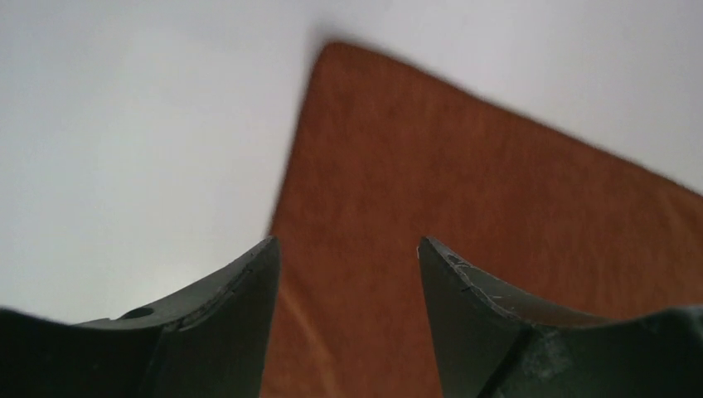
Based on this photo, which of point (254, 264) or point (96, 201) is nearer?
point (254, 264)

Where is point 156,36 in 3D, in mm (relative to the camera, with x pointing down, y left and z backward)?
(-105, 126, -225)

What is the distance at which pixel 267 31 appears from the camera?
240 mm

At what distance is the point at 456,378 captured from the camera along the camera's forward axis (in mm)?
97

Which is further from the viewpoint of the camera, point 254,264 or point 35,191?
point 35,191

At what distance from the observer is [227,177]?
0.253 m

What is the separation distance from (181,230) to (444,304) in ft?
0.688

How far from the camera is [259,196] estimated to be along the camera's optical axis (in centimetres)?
26.1

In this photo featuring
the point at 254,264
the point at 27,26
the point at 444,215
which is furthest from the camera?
the point at 444,215

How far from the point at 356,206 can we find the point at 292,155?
6.3 cm

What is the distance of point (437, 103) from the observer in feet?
0.912

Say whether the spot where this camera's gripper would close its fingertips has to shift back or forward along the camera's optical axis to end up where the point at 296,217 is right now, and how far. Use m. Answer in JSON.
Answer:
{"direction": "forward", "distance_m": 0.120}

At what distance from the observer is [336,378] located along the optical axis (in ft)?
1.005

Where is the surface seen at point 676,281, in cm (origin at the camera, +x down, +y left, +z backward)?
(8.8, -35.0, -38.3)

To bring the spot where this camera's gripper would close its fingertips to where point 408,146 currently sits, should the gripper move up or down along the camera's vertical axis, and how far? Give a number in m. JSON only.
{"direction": "up", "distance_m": 0.060}

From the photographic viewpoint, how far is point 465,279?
9.6 centimetres

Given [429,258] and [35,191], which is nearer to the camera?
[429,258]

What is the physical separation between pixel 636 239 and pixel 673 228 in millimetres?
48

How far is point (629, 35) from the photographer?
1.004ft

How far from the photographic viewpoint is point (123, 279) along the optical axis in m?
0.251

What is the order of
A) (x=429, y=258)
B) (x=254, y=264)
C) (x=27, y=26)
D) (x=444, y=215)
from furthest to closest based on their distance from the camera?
(x=444, y=215)
(x=27, y=26)
(x=429, y=258)
(x=254, y=264)

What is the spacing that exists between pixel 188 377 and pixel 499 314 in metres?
0.061

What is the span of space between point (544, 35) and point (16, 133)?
15.04 inches

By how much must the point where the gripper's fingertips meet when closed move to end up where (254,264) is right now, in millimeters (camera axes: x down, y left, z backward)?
(2, 29, 40)

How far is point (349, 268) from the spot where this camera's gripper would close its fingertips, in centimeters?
14.3

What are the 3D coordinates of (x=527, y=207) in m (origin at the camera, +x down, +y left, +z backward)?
(0.006, -0.156, -0.317)

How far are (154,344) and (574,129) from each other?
1.162ft
